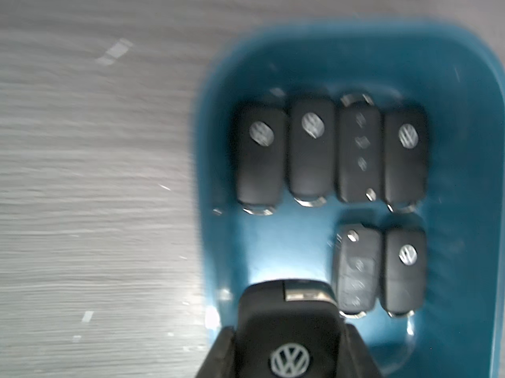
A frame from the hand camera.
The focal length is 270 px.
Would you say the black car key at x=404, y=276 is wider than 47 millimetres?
No

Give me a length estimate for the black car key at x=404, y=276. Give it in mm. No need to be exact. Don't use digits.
Fifty-nine millimetres

